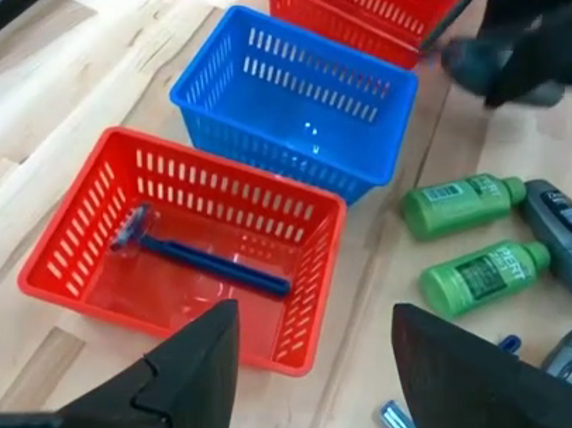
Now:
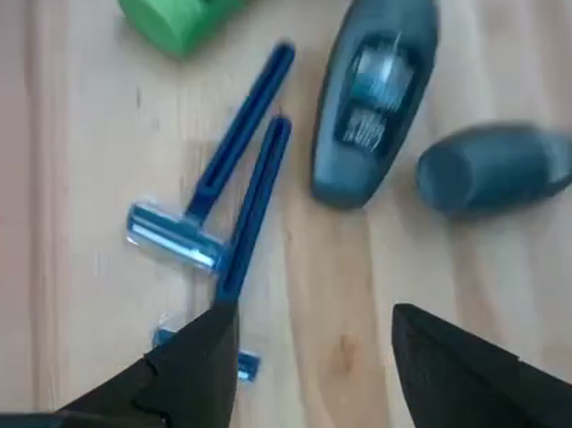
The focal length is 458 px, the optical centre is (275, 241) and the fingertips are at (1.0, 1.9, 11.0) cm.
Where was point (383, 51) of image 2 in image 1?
out of view
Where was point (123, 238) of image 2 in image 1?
[376, 415]
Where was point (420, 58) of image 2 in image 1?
out of view
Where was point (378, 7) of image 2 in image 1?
out of view
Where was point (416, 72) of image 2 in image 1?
out of view
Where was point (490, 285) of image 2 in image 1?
out of view
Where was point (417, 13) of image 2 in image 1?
out of view
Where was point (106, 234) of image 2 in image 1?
[364, 402]
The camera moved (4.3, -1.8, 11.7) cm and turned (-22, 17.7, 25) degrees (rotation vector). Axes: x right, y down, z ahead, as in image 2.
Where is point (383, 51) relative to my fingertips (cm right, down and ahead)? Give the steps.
Match in image 1: out of view, so can't triangulate
Estimated depth ≈ 19.2 cm
Right of the camera = (x - centre x) × depth / focal length = (383 - 275) × 19.2 / 458 = 4.5 cm
Down from the camera = (y - centre y) × depth / focal length = (51 - 241) × 19.2 / 458 = -8.0 cm
From the fingertips = (right, down, depth) - fingertips = (4.5, -8.0, 19.2) - (1.0, 1.9, 11.0) = (3.5, -9.9, 8.2) cm
Between the fingers? no
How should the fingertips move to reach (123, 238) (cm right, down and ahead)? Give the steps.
Match in image 1: (376, 415)
Lens distortion: small
Corrected for the turn = (376, 415) rotated by (22, -17.7, -25) degrees = (256, 209)
Disparity in x = 256 - 123 = 133 px
Pixels from centre = 256 - 275 = -19 px
Depth = (focal length × move right - pixels from centre × move ahead) / disparity = (458 × 4.3 - (-19) × 11.7) / 133 = (1969.4 - (-222.3)) / 133 = 2191.7 / 133 = 16.5 cm
Right of the camera = (x - centre x) × depth / focal length = (123 - 275) × 16.5 / 458 = -5.5 cm
Down from the camera = (y - centre y) × depth / focal length = (238 - 241) × 16.5 / 458 = -0.1 cm
From the fingertips = (right, down, depth) - fingertips = (-5.5, -0.1, 16.5) - (1.0, 1.9, 11.0) = (-6.5, -2.0, 5.5) cm
Between the fingers? no
